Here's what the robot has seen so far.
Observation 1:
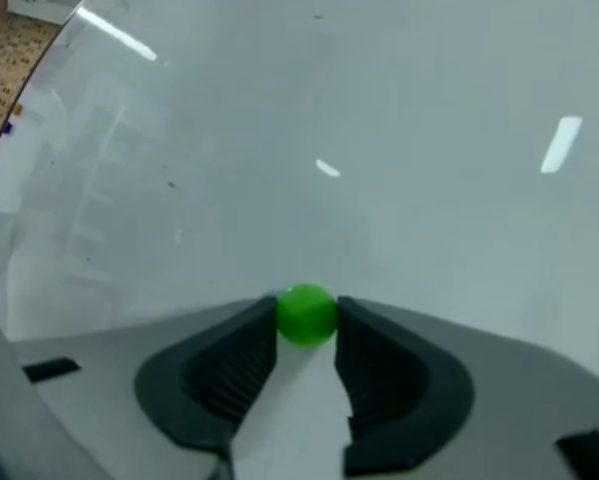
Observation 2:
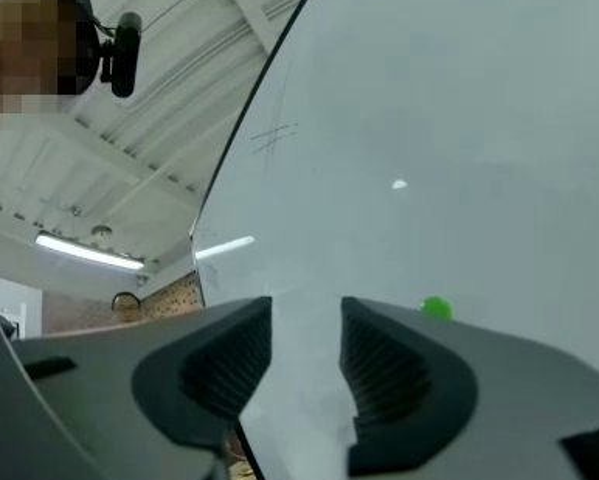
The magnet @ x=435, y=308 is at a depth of 201 mm.
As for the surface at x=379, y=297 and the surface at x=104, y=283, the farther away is the surface at x=104, y=283.
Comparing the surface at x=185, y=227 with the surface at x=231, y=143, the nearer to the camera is the surface at x=231, y=143.
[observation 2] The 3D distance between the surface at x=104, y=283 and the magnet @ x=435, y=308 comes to 4401 mm.
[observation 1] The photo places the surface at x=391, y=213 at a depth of 112 mm.
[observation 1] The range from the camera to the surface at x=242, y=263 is 125 mm.
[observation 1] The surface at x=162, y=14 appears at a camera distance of 160 mm.
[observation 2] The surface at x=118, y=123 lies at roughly 1403 mm from the camera.
